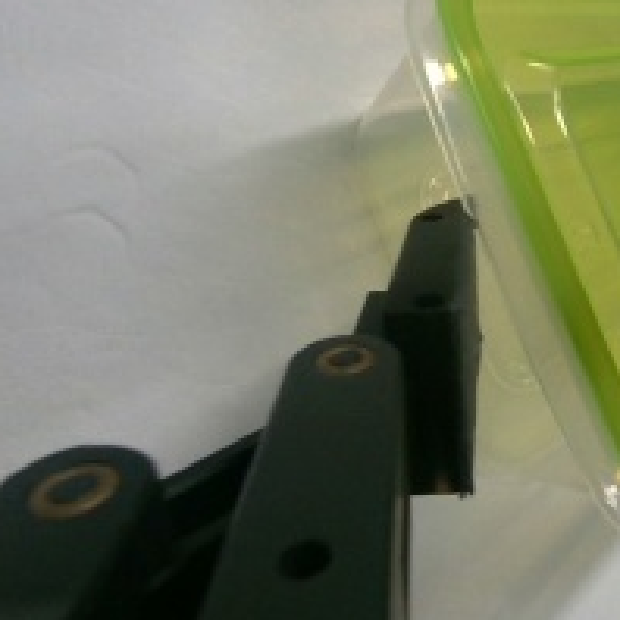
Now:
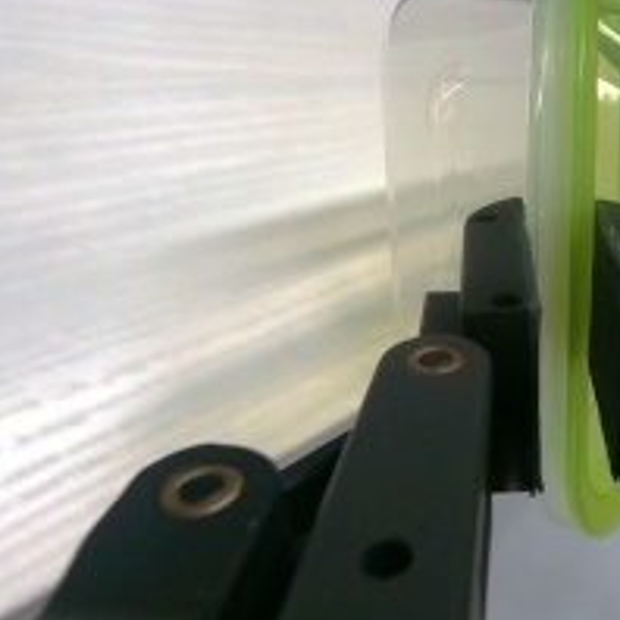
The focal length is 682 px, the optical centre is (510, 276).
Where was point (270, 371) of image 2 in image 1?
out of view
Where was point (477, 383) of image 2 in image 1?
on the gripper
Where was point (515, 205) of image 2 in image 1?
moved
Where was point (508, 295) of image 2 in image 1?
on the gripper
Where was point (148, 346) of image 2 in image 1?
out of view
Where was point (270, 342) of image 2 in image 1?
out of view
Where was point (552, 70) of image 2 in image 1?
moved
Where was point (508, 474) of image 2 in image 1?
on the gripper
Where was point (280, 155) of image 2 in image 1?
out of view
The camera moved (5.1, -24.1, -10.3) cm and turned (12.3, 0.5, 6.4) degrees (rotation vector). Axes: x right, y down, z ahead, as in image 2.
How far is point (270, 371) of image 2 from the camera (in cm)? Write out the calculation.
In image 1: out of view, so can't triangulate
Depth: about 35.3 cm
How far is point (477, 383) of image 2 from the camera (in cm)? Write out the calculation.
In image 1: it moves with the camera, so can't triangulate
Depth: about 7.1 cm
